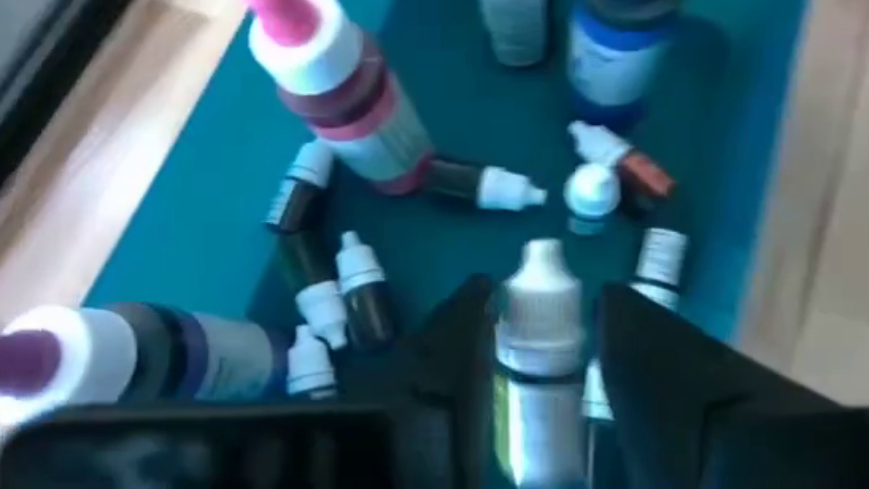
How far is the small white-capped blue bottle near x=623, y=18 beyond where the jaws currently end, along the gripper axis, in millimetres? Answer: 88 millimetres ahead.
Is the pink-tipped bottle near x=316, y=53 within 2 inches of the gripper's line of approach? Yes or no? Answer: No.
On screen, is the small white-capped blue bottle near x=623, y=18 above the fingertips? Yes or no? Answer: Yes.
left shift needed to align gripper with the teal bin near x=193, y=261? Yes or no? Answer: Yes.
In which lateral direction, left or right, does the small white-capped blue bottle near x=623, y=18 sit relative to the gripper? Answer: I'm going with right.
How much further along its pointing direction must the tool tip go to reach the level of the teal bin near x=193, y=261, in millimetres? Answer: About 126 millimetres.
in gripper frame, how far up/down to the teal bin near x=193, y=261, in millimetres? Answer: The gripper's vertical error to the teal bin near x=193, y=261, expressed in its own frame, is 53 millimetres down.
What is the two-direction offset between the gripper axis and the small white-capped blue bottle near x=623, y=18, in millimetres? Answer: Move the gripper 30 millimetres right and 57 millimetres up.
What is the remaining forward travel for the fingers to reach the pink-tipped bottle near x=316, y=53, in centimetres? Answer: Approx. 7.2 centimetres.
